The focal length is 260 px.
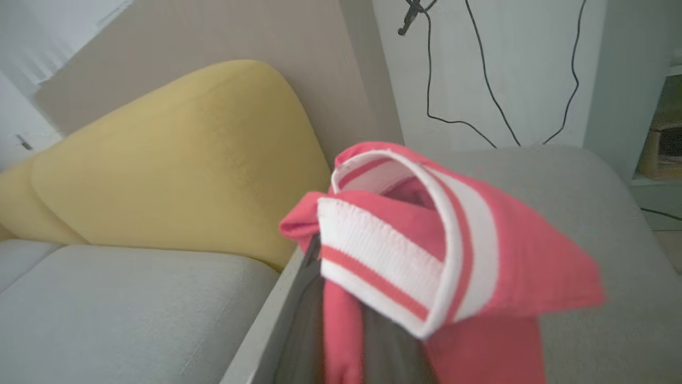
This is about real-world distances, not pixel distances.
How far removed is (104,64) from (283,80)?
68.9 cm

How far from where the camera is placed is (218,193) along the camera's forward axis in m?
0.52

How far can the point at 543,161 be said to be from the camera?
44.2 centimetres

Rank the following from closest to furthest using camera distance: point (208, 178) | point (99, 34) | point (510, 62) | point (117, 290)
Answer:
point (208, 178) < point (117, 290) < point (510, 62) < point (99, 34)

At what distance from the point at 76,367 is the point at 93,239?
75.7 cm

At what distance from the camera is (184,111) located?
18.00 inches

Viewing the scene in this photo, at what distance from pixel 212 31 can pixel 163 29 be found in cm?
16.3

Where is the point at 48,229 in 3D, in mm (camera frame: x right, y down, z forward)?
(-1321, 117, 1109)

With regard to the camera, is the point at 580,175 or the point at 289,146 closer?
the point at 580,175

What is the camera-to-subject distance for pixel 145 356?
0.42m

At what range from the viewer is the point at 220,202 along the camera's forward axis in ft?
1.73

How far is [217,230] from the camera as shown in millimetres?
598

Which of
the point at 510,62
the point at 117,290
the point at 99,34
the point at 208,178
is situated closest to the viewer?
the point at 208,178

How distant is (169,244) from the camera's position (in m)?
0.73

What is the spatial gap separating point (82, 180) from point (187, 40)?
1.578 feet

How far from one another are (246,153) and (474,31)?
0.65m

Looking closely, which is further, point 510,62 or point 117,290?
point 510,62

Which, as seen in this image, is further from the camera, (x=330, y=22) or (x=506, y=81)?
(x=506, y=81)

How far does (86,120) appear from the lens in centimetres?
104.8

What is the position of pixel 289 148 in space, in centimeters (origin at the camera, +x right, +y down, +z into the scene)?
(-11.8, -12.8, 59.8)

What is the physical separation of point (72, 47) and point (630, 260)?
1.97 metres

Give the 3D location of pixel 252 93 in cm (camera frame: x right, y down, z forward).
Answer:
(-17.7, -22.3, 52.2)

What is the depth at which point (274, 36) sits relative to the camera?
590 mm
